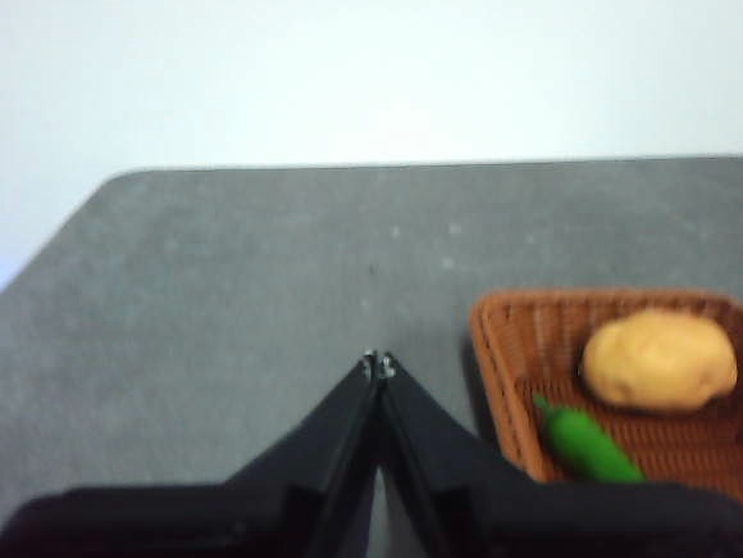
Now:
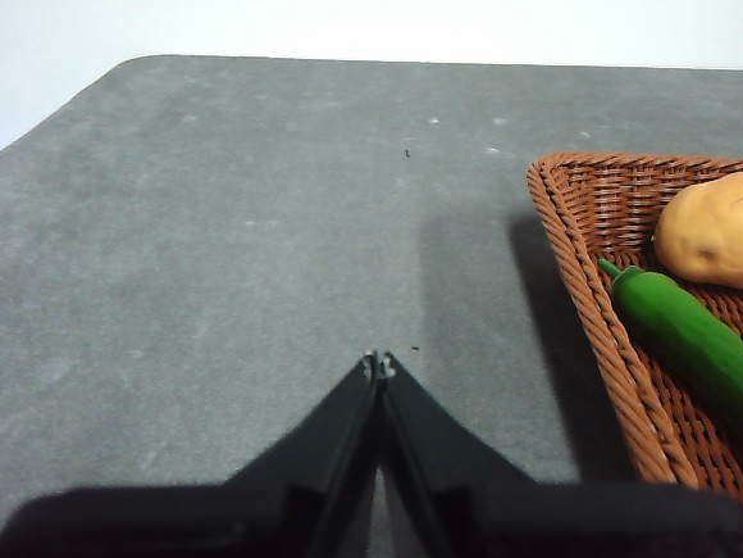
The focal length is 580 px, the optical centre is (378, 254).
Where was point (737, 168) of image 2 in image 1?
[648, 303]
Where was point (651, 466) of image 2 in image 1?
out of view
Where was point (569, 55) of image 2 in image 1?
[518, 152]
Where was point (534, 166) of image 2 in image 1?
[474, 308]
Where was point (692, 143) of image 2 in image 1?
[626, 244]
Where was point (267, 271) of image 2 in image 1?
[245, 412]
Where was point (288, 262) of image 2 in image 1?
[265, 401]
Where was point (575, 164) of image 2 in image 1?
[510, 306]
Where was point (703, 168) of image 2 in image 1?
[621, 305]
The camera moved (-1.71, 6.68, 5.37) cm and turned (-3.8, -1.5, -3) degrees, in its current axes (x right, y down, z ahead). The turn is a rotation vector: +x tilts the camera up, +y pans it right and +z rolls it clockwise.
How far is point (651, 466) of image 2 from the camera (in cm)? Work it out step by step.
In image 1: out of view, so can't triangulate
Depth by eye ≈ 18.3 cm
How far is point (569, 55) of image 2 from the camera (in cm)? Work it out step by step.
In image 1: (518, 152)
Lens distortion: small
Without the rotation = (518, 152) rotated by (3.8, 1.5, 3) degrees = (542, 119)
Shift in y = 119 − 55 = 64 px
Pixels from centre = 119 − 254 = -135 px
Depth = (focal length × move down − pixels from centre × move ahead) ÷ shift = (580 × 6.68 − (-135) × 5.37) ÷ 64 = (3874.4 − (-724.95)) ÷ 64 = 4599.35 ÷ 64 = 71.9 cm
